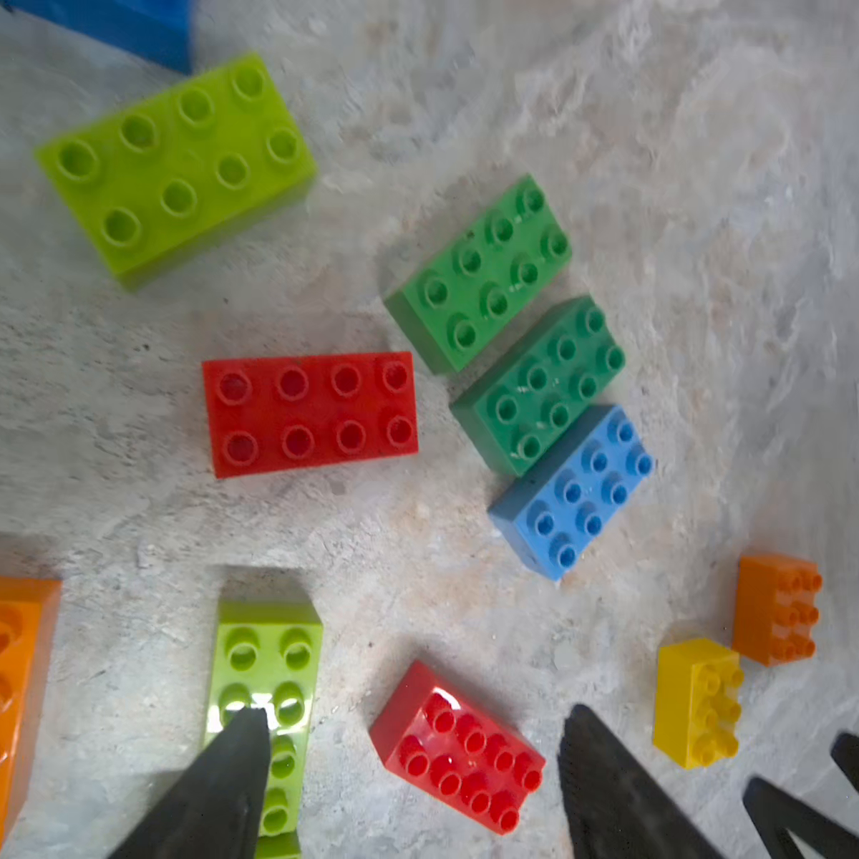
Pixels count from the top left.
1. Which way do you tap the light green brick seen at (170, 174), right or left in this view, to close the gap between it and the blue brick seen at (556, 508)?
right
2. For the yellow lego brick seen at (699, 666) to be kept by the crop, which half of the frame should be trimmed off, right or left?
left
3. Panning which way, right or left, would be a mistake if you want the yellow lego brick seen at (699, 666) centred in the shot?
left
4. Wiping the photo from its right edge toward its left edge, which gets reached sooner, the light green brick seen at (170, 174) or the blue brick seen at (556, 508)?
the blue brick
5. One statement says the orange brick seen at (780, 583) is right of the image centre; another says it is left. Which should be rejected, the first or the second?
the second
6. In top-left-origin pixel coordinates, would checking whether the y of the yellow lego brick seen at (699, 666) exceeds the y of the blue brick seen at (556, 508) return true?
yes
